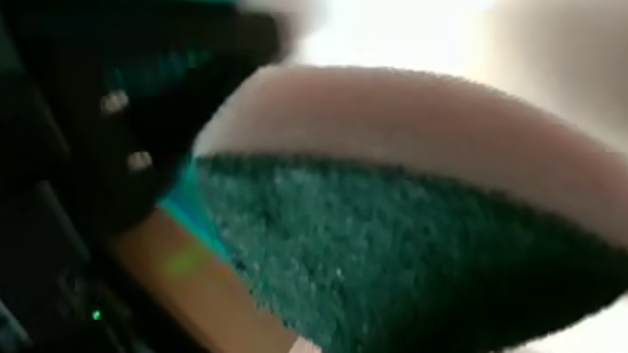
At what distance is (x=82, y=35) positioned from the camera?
0.516 ft

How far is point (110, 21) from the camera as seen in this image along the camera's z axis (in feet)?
0.53

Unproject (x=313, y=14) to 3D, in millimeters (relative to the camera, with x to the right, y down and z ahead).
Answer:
(0, -56, 196)

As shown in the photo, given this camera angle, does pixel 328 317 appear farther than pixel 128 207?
No

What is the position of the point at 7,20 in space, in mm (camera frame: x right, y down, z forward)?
(-76, -39, 148)

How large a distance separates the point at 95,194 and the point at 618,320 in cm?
16.1

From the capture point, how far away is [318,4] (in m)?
0.19

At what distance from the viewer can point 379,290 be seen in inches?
2.70

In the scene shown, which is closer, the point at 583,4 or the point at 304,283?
the point at 304,283

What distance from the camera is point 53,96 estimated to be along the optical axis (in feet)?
0.51

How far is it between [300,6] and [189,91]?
49mm

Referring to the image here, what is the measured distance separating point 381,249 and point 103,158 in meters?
0.12

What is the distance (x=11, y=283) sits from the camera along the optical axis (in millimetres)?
158

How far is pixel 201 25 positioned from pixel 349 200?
0.13 metres

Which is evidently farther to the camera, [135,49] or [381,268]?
[135,49]

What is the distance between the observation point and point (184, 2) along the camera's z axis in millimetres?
177

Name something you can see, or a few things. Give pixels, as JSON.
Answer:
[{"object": "sponge", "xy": [400, 229]}]

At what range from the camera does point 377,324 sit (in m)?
0.07
